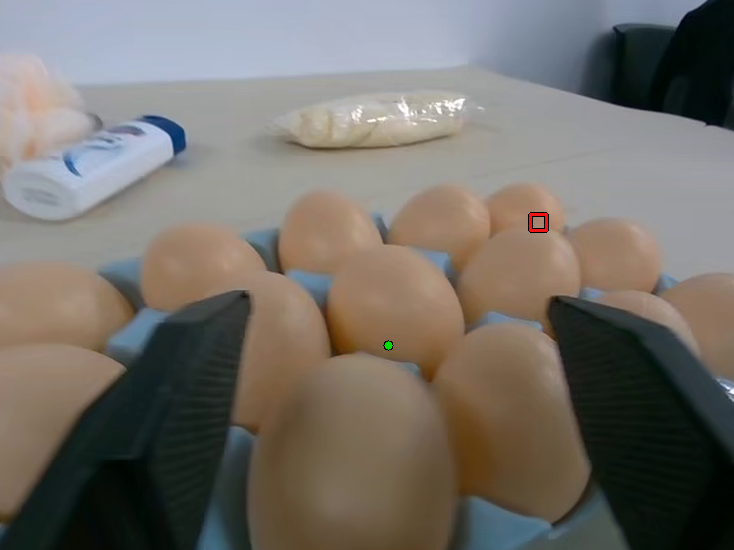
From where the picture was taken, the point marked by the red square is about 208 mm away.
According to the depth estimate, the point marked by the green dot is 144 mm from the camera.
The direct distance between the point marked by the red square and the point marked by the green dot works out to 101 mm.
